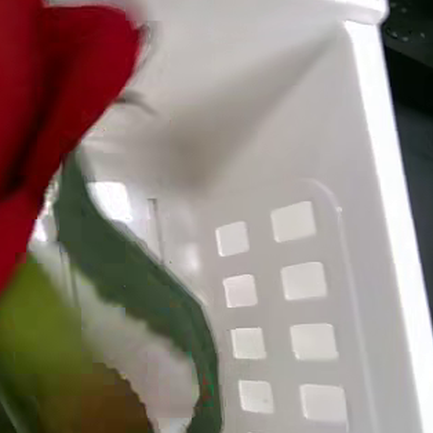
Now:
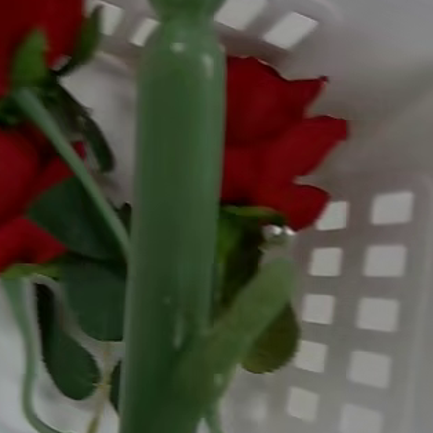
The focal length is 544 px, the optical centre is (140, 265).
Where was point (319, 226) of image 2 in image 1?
[221, 253]
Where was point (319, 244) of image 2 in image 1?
[227, 274]
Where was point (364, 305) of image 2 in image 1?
[297, 332]
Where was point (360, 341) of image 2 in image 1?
[304, 373]
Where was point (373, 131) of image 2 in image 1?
[246, 139]
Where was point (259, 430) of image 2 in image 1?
out of view
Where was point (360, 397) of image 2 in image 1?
out of view
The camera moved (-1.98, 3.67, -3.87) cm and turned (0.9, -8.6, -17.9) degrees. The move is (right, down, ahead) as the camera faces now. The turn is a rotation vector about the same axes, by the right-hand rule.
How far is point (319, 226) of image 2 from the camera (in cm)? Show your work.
In image 1: (221, 253)
Lens distortion: small
Corrected for the turn = (221, 253) rotated by (-0.9, 8.6, 17.9) degrees = (304, 300)
Parallax in y = 300 - 226 = 74 px
Pixels from centre = 300 - 265 = 35 px
Depth = (focal length * move down - pixels from centre * move ahead) / parallax = (544 * 3.67 - 35 * (-3.87)) / 74 = (1996.48 - (-135.45)) / 74 = 2131.93 / 74 = 28.8 cm
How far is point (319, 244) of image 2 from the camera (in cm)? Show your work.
In image 1: (227, 274)
Lens distortion: small
Corrected for the turn = (227, 274) rotated by (-0.9, 8.6, 17.9) degrees = (303, 323)
Parallax in y = 323 - 244 = 79 px
Pixels from centre = 323 - 265 = 58 px
Depth = (focal length * move down - pixels from centre * move ahead) / parallax = (544 * 3.67 - 58 * (-3.87)) / 79 = (1996.48 - (-224.46)) / 79 = 2220.94 / 79 = 28.1 cm
